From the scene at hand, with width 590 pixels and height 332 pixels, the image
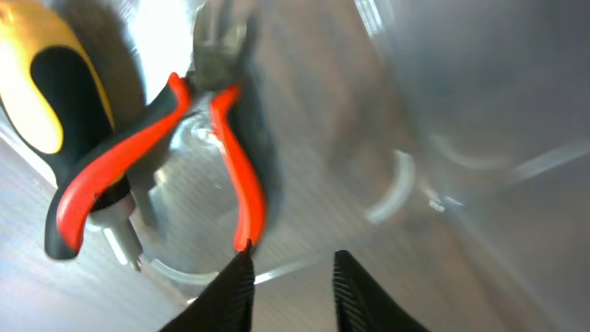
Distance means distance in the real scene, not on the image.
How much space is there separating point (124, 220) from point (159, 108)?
0.184 feet

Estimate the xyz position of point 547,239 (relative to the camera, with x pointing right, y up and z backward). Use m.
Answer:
(0.136, -0.040, -0.158)

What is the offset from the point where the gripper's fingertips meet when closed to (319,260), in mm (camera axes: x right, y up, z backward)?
(15, -19, -72)

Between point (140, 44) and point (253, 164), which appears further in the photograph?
point (253, 164)

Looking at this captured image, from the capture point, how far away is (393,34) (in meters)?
0.113

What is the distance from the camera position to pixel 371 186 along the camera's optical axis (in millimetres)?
144

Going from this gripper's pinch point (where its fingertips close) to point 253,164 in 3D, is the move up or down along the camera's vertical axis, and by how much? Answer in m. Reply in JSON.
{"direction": "up", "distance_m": 0.035}

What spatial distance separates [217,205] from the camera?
5.95 inches

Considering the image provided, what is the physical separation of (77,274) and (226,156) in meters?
0.130

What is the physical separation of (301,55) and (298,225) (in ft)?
0.273

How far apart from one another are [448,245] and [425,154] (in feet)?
0.198

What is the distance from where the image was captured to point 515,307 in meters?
0.184

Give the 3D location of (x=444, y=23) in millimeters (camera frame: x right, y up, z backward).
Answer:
(57, 53, -110)

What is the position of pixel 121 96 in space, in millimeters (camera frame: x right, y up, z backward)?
(-72, 29, -125)

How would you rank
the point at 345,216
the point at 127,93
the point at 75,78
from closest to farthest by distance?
1. the point at 75,78
2. the point at 127,93
3. the point at 345,216

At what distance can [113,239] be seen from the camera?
0.133 meters

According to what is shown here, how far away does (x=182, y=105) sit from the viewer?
11.2cm

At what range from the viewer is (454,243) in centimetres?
16.1

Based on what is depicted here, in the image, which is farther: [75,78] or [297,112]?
[297,112]

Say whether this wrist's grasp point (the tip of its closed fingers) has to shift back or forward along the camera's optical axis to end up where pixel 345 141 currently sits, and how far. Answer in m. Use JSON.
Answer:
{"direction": "forward", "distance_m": 0.039}

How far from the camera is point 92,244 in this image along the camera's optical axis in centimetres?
16.5

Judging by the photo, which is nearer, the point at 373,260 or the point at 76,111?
the point at 76,111

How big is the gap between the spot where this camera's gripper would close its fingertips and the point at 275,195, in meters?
0.056

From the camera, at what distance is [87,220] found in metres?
0.121

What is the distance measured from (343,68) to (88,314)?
0.218 metres

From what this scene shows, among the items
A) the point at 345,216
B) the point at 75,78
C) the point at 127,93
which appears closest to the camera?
the point at 75,78

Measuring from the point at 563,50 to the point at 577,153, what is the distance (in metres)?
0.051
